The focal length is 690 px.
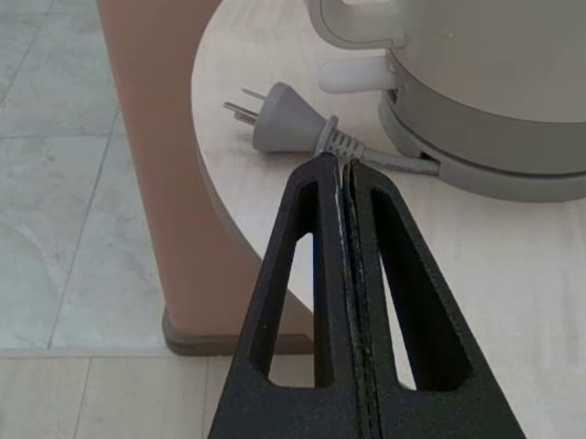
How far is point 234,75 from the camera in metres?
0.41

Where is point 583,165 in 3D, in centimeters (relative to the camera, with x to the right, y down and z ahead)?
(13.4, -2.5, 32.1)

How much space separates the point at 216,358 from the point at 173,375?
0.253 feet

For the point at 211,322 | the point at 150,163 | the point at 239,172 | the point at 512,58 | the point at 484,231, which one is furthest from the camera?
the point at 211,322

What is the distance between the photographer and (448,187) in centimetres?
34.3

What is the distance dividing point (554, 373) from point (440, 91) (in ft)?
0.43

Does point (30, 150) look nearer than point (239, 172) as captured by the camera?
No

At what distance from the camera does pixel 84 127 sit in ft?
5.20

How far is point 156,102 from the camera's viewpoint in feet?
2.70

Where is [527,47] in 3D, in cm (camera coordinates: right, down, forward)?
(9.6, -7.1, 28.4)

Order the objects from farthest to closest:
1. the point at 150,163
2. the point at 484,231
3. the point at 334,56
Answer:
the point at 150,163 > the point at 334,56 > the point at 484,231

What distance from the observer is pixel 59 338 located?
118.0 cm

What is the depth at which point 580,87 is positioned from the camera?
0.29m

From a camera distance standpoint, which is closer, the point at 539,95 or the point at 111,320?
the point at 539,95

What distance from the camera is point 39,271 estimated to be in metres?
1.28

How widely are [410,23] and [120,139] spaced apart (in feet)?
4.39

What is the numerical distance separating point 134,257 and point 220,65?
3.111 ft

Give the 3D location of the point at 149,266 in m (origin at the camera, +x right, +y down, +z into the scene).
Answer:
(-0.275, 0.089, 1.298)

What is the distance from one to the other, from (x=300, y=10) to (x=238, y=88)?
0.10 m

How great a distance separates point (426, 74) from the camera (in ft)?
1.03

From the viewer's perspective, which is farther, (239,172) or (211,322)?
(211,322)

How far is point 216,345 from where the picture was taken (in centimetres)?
115.8

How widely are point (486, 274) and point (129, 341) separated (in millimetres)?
969
